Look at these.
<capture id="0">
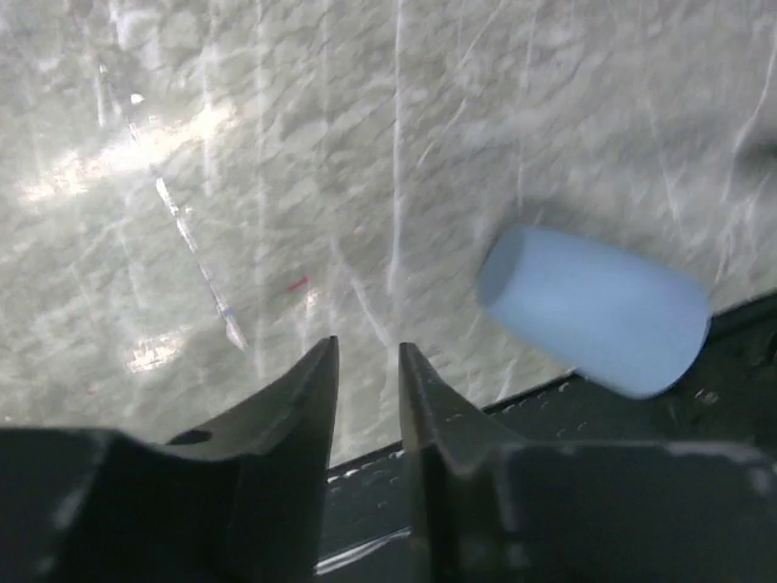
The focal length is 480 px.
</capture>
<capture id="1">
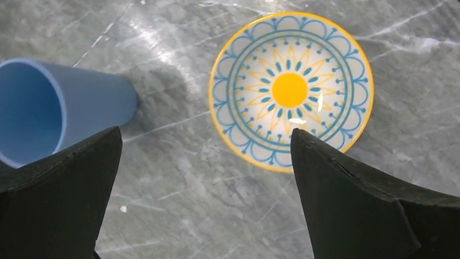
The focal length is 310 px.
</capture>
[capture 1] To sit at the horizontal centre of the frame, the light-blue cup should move right.
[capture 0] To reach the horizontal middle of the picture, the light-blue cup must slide left.
